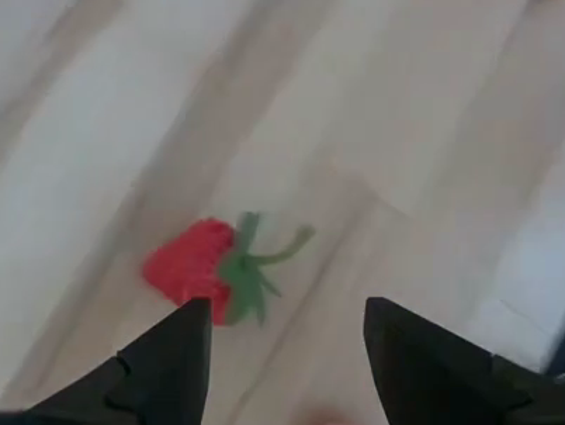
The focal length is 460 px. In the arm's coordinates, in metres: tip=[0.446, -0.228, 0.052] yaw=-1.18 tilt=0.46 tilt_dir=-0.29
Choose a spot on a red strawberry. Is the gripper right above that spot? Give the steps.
Red strawberry: pixel (204, 265)
Spot straight below the gripper: (240, 298)
Gap right in the picture ~ -0.013 m
Gap up in the picture ~ 0.012 m
Picture right, in the arm's axes = (cos(yaw), sin(yaw)) = (cos(-1.18), sin(-1.18)) = (0.381, -0.925)
Picture up, in the arm's axes = (-sin(yaw), cos(yaw)) = (0.925, 0.381)
Move = gap right * picture right + gap up * picture up = -0.013 * (0.381, -0.925) + 0.012 * (0.925, 0.381) = (0.006, 0.017) m
Target = tip + move = (0.446, -0.228) + (0.006, 0.017) = (0.452, -0.211) m
Length of the move = sqrt(0.006**2 + 0.017**2) = 0.018 m
Lined up (within 0.02 m)? 0.018 < 0.02, so yes
